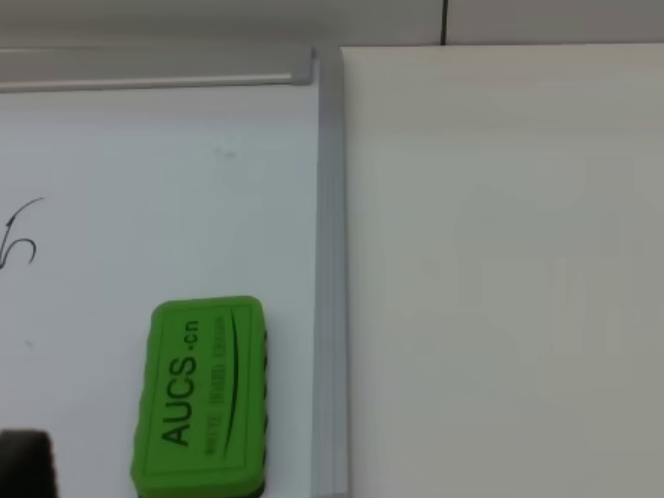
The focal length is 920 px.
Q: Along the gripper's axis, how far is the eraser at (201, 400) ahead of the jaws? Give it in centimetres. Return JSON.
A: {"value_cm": 26.4}
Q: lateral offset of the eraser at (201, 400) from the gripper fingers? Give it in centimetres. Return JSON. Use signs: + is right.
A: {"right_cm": -6.2}
